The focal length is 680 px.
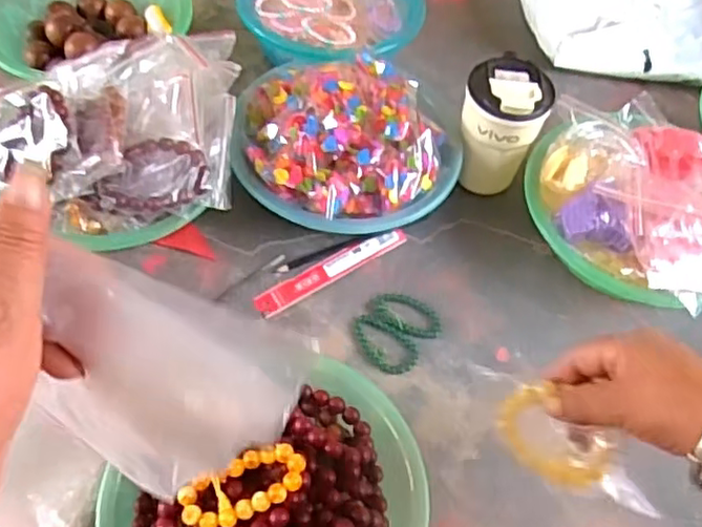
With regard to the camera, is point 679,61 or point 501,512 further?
point 679,61

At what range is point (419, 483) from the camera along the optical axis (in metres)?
0.520

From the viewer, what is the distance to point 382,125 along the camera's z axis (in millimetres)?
670

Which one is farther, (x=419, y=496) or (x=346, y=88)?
(x=346, y=88)

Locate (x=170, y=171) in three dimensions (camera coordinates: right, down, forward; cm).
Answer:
(-17.0, -8.7, 63.9)

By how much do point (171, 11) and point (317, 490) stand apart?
627 mm

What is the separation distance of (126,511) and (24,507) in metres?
0.078

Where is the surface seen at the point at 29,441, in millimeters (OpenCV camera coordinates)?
(-246, 136, 519)

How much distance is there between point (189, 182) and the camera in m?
0.628

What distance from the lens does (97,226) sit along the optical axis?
0.636m

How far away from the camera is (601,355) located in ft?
1.296

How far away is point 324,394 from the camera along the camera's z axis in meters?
0.568

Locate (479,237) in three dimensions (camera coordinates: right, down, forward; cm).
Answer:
(13.9, -2.8, 73.7)

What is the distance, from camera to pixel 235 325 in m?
0.276

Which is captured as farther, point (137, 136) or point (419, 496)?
point (137, 136)

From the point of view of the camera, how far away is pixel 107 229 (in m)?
0.636

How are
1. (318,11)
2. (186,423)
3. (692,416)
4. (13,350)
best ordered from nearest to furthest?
(13,350) → (186,423) → (692,416) → (318,11)

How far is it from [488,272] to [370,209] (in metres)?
0.147

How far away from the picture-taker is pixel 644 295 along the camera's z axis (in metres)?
0.639

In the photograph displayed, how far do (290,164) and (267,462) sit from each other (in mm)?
289

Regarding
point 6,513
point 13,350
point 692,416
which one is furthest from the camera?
point 6,513

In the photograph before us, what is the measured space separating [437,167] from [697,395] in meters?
0.392

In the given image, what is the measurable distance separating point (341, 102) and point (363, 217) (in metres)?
0.115
